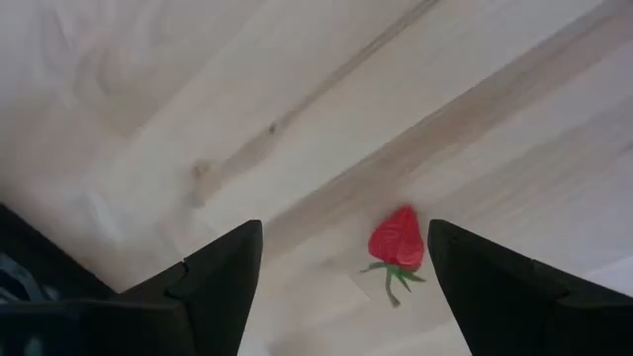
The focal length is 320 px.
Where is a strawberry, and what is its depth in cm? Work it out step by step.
Position in the image: (397, 245)
Edge pixels: (376, 227), (415, 270)
Size in pixels = √((415 − 376)² + (270 − 227)²) = 58 px
Physical size ≈ 3.4 cm
Depth = focal length × physical size / size in pixels = 320 × 3.4 / 58 = 18.8 cm
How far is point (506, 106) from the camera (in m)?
0.158
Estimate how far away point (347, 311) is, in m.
0.242
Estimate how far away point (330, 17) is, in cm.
15.1
